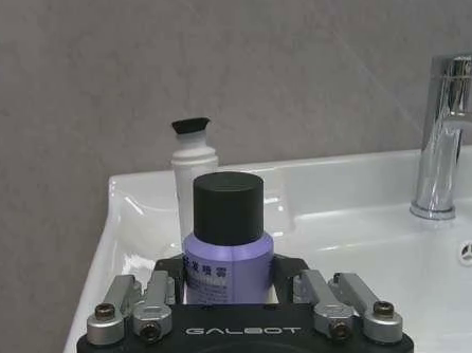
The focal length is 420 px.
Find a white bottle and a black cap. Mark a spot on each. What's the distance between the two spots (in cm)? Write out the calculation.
White bottle: pixel (196, 159), depth ≈ 34.2 cm
Black cap: pixel (229, 198), depth ≈ 19.9 cm
Offset across the image ≈ 3.0 cm
Depth offset = 34.2 − 19.9 = 14.3 cm
Straight-line distance = √(offset across the image² + depth offset²) = √(3.0² + 14.3²) = 14.6 cm
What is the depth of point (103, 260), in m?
0.341
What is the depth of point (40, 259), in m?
0.530
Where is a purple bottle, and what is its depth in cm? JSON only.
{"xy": [229, 248], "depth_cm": 20.1}
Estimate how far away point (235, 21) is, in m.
0.502
